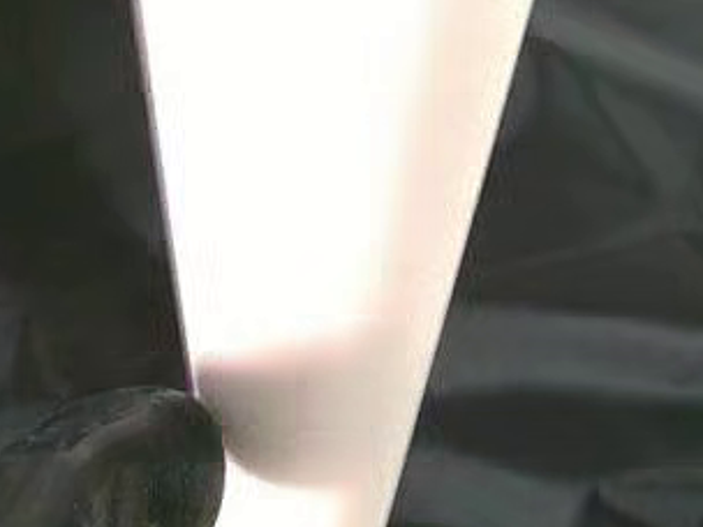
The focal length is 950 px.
From the camera, how far is the spot at (x=336, y=509)? I need it in centimeters. No need to be exact.
11 cm.

From the camera, how far is the smooth tapered white leg near (x=336, y=186)? I need it in centimeters. No need to be exact.
7 cm.

From the camera, how far is the spot at (x=12, y=451)? I need it in centimeters. No need to be exact.
8 cm.

From the camera, how far is the spot at (x=232, y=56)? I need it in centimeters. No need to be exact.
7 cm.

From the camera, how far is the spot at (x=486, y=45)? I need it in centimeters. No need to be exact.
7 cm.

From the camera, how far is the spot at (x=304, y=84)? I need it in centimeters. No need to be exact.
7 cm.

What depth does the camera see the spot at (x=345, y=255) at? I need it in centimeters. No need to be exact.
8 cm.

